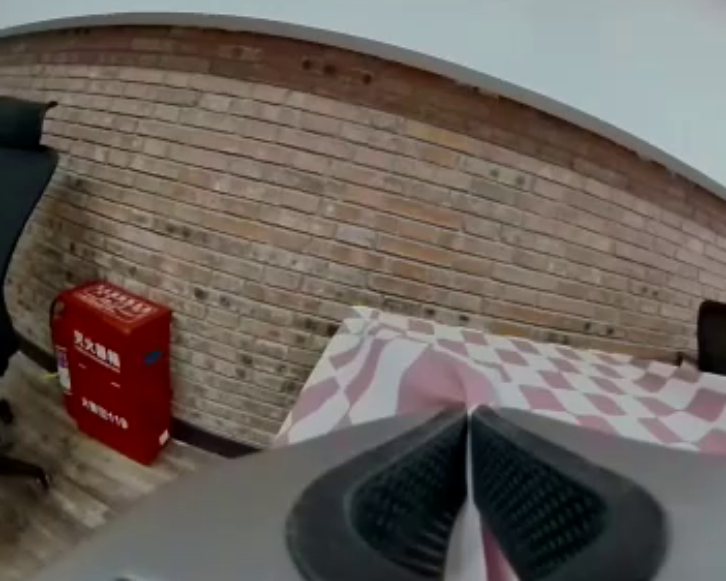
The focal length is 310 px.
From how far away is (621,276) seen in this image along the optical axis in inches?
33.52

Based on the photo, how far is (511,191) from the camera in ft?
2.779

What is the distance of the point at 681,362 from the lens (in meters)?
0.855

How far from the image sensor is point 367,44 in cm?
71.1

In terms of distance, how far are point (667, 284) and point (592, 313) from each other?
1.221 feet

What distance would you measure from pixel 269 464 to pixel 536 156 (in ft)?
3.362

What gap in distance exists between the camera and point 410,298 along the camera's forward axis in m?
0.965

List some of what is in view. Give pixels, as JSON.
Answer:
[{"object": "cloth", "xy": [491, 579]}]

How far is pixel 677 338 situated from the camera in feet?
2.850

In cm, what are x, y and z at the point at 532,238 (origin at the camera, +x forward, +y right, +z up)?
(87.1, 52.5, 15.9)

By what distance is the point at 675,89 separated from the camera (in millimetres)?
550

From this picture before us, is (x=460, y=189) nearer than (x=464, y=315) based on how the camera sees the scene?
Yes

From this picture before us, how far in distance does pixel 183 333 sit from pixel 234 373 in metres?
0.224

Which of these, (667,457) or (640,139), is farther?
(640,139)

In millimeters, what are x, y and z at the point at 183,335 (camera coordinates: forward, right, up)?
(1101, -630, -164)

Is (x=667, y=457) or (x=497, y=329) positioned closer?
(x=667, y=457)

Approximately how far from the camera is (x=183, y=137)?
952mm

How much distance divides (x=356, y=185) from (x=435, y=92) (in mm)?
373
